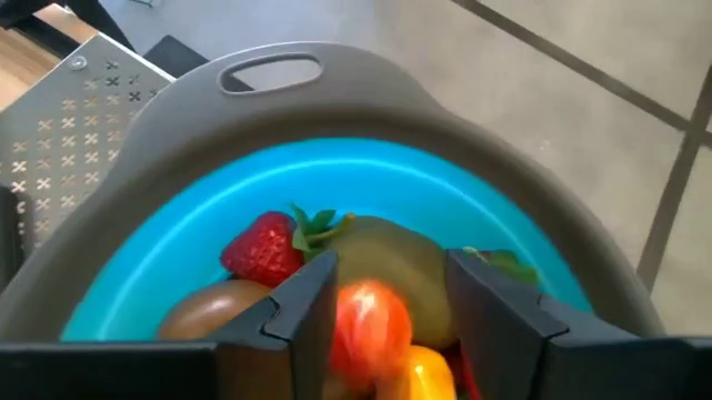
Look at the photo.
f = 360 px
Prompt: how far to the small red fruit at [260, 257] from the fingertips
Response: 51 millimetres.

